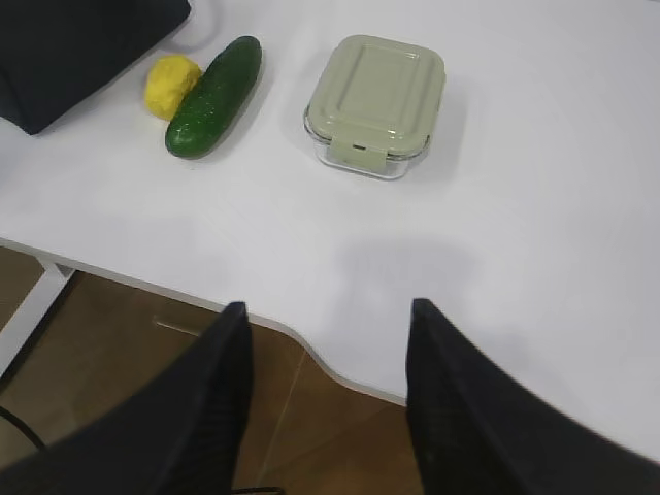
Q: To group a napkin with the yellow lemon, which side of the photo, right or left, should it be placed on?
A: left
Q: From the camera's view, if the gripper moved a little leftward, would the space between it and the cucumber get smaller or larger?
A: smaller
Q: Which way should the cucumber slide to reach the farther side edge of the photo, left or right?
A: right
